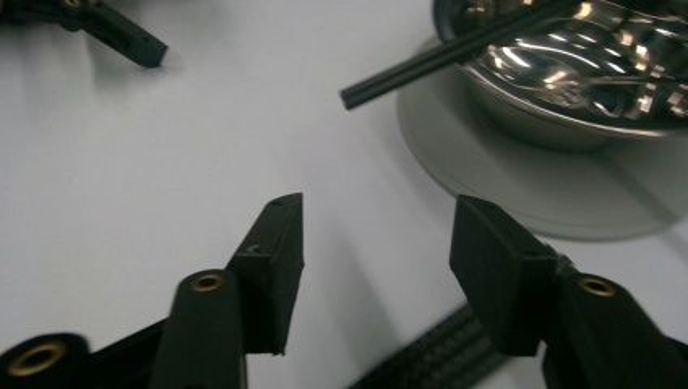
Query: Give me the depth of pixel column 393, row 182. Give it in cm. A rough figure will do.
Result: 17
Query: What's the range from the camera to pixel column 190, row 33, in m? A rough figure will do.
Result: 0.25
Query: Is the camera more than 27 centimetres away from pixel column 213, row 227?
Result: nope
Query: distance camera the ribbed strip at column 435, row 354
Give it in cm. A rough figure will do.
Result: 13
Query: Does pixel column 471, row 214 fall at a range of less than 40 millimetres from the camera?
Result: nope
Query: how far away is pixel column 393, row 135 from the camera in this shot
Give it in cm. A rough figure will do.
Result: 19
